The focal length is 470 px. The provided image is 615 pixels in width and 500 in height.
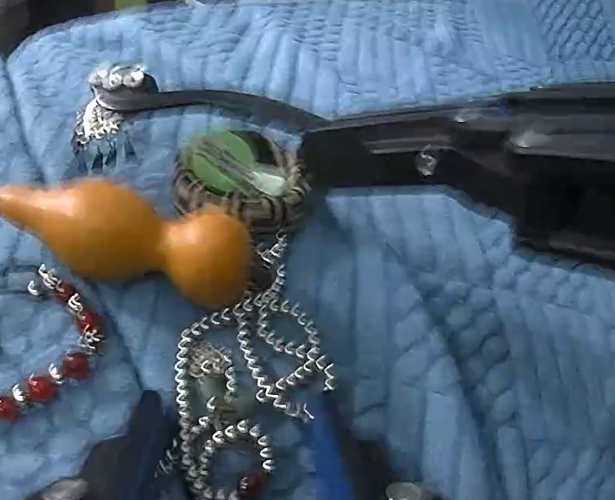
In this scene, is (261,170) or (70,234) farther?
(261,170)

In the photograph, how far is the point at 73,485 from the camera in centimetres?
6.9

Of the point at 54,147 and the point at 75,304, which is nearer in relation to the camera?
the point at 75,304

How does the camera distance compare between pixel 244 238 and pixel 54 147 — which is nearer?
pixel 244 238

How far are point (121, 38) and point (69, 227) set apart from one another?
0.471 ft

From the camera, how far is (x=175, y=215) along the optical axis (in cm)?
15.6

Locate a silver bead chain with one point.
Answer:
(184, 376)

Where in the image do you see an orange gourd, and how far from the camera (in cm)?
(133, 239), 12.6 cm

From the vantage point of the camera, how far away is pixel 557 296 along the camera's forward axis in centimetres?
18.3

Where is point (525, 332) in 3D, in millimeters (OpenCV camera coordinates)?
(85, 30, 167)

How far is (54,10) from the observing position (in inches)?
20.14

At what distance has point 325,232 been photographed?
168 mm

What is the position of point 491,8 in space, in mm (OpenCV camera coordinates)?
(161, -202, 339)

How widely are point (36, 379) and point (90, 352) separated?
0.71 inches

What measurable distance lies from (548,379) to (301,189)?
11.7 cm

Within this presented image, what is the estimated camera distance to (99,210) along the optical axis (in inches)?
4.91

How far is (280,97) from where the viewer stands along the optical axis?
0.21 m

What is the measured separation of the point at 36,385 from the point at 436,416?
0.12 meters

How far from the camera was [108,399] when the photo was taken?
11.7 centimetres
